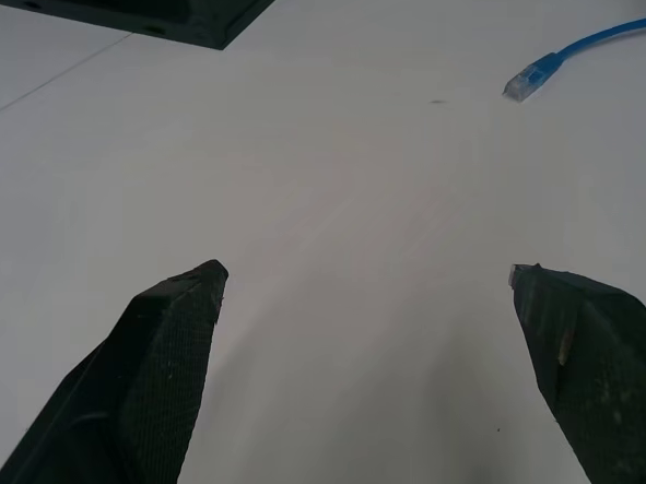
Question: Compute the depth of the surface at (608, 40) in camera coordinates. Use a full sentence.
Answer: In this image, the depth of the surface at (608, 40) is roughly 243mm.

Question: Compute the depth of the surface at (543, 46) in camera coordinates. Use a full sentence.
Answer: In this image, the depth of the surface at (543, 46) is roughly 247mm.

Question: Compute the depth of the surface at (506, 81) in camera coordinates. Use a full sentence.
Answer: In this image, the depth of the surface at (506, 81) is roughly 233mm.

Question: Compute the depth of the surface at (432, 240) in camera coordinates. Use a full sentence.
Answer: In this image, the depth of the surface at (432, 240) is roughly 175mm.

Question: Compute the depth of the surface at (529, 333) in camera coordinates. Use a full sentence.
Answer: In this image, the depth of the surface at (529, 333) is roughly 91mm.

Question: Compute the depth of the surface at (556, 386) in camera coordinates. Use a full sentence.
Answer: In this image, the depth of the surface at (556, 386) is roughly 79mm.

